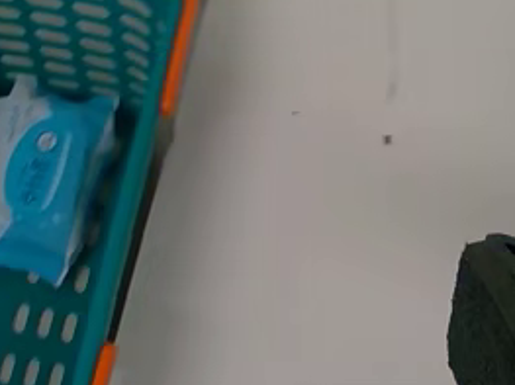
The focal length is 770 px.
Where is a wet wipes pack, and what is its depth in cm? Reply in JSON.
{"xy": [44, 145], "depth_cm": 56.4}
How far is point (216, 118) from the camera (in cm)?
46.8
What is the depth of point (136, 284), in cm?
42.7
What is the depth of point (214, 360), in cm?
41.1
